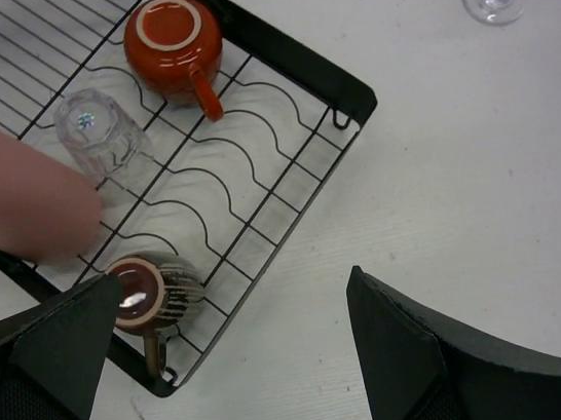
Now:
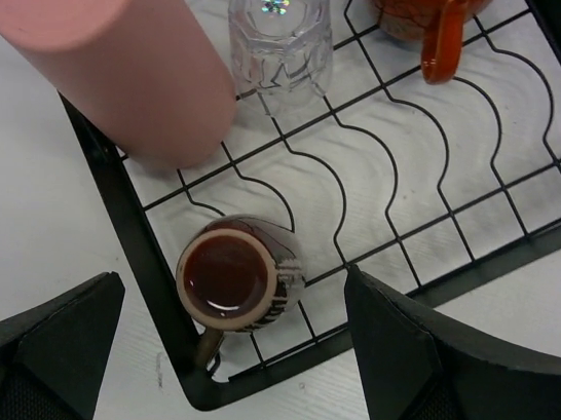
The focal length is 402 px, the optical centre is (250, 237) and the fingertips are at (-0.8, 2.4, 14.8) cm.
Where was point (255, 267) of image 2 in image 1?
[145, 275]
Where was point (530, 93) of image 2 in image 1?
[280, 100]
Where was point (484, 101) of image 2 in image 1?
[254, 116]
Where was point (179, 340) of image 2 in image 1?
[138, 372]
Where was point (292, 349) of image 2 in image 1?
[218, 334]
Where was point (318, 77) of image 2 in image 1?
[141, 150]
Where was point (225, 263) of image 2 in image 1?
[126, 282]
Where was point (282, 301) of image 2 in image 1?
[175, 288]
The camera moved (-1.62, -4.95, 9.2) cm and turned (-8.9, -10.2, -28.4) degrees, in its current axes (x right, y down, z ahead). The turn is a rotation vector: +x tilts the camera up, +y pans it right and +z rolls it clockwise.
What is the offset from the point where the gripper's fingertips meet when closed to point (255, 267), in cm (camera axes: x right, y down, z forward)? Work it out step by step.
Match in image 1: (145, 275)
Lens distortion: small
Corrected for the turn = (145, 275) rotated by (8.9, 10.2, 28.4) degrees = (226, 179)
Disparity in y = 179 - 267 = -88 px
Pixels from centre = 179 - 237 = -58 px
Depth = (focal length * move down - pixels from centre * move ahead) / disparity = (402 * (-4.95) - (-58) * 9.2) / (-88) = (-1989.9 - (-533.6)) / (-88) = -1456.3 / (-88) = 16.5 cm
Right of the camera = (x - centre x) * depth / focal length = (255 - 250) * 16.5 / 402 = 0.2 cm
Down from the camera = (y - centre y) * depth / focal length = (267 - 237) * 16.5 / 402 = 1.2 cm
Offset = (right, down, depth) - fingertips = (0.2, 1.2, 16.5) - (-0.8, 2.4, 14.8) = (1.0, -1.2, 1.7) cm
Would closing now pinch that exact spot? no
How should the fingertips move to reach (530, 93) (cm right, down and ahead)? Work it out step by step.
Match in image 1: (280, 100)
Lens distortion: small
Corrected for the turn = (280, 100) rotated by (8.9, 10.2, 28.4) degrees = (441, 74)
Disparity in x = 441 - 530 = -89 px
Pixels from centre = 441 - 250 = 191 px
Depth = (focal length * move right - pixels from centre * move ahead) / disparity = (402 * (-1.62) - 191 * 9.2) / (-89) = (-651.24 - 1757.2) / (-89) = -2408.44 / (-89) = 27.1 cm
Right of the camera: about 19.2 cm
Down from the camera: about -9.8 cm
Offset = (right, down, depth) - fingertips = (19.2, -9.8, 27.1) - (-0.8, 2.4, 14.8) = (20.0, -12.2, 12.3) cm
Would closing now pinch that exact spot? no
